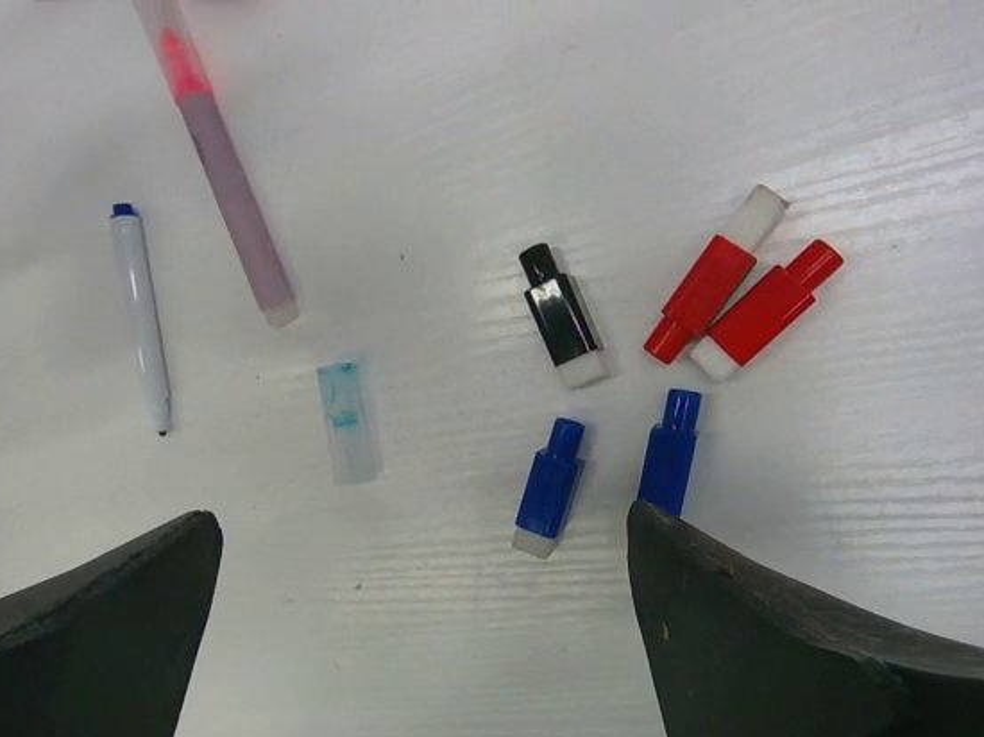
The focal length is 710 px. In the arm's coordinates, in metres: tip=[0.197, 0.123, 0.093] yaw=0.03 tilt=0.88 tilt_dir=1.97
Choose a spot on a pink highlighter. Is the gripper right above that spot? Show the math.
Pink highlighter: at (204, 138)
Where the gripper would land: (524, 480)
Offset right in the picture ≈ -0.105 m
Offset up in the picture ≈ 0.112 m
Picture right, in the arm's axes = (cos(yaw), sin(yaw)) = (cos(0.03), sin(0.03)) = (1.000, 0.030)
Picture up, in the arm's axes = (-sin(yaw), cos(yaw)) = (-0.030, 1.000)
Move = offset right × picture right + offset up × picture up = -0.105 × (1.000, 0.030) + 0.112 × (-0.030, 1.000) = (-0.108, 0.109) m
Goal = tip + move = (0.197, 0.123) + (-0.108, 0.109) = (0.089, 0.232) m
Distance to move = √((-0.108)² + 0.109²) = 0.153 m
Lined up (within 0.02 m)? 0.153 ≥ 0.02, so no
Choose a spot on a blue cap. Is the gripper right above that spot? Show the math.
Blue cap: at (670, 451)
Where the gripper would land: (524, 480)
Offset right in the picture ≈ 0.043 m
Offset up in the picture ≈ 0.011 m
Picture right, in the arm's axes = (cos(yaw), sin(yaw)) = (cos(0.03), sin(0.03)) = (1.000, 0.030)
Picture up, in the arm's axes = (-sin(yaw), cos(yaw)) = (-0.030, 1.000)
Move = offset right × picture right + offset up × picture up = 0.043 × (1.000, 0.030) + 0.011 × (-0.030, 1.000) = (0.043, 0.012) m
Goal = tip + move = (0.197, 0.123) + (0.043, 0.012) = (0.240, 0.135) m
Distance to move = √(0.043² + 0.012²) = 0.045 m
Lined up (within 0.02 m)? 0.045 ≥ 0.02, so no
